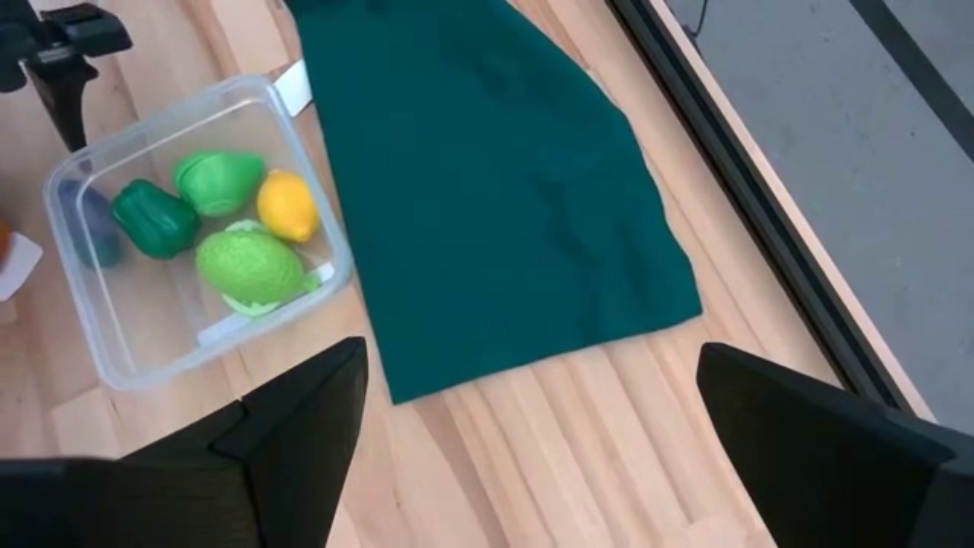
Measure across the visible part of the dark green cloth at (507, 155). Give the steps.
Actual size ≈ 22.4 cm
Endpoints: (341, 202), (626, 122)
Size in pixels = sqrt((626 - 341)^2 + (202 - 122)^2) = 296 px
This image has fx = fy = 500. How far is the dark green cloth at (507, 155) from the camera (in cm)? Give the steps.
Distance from the camera = focal length * actual size / size in pixels = 500 * 22.4 / 296 = 37.8 cm
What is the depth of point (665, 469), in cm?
33.2
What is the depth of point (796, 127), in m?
1.250
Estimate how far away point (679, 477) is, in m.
0.331
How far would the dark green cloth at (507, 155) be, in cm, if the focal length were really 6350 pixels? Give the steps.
Distance from the camera = focal length * actual size / size in pixels = 6350 * 22.4 / 296 = 480.5 cm
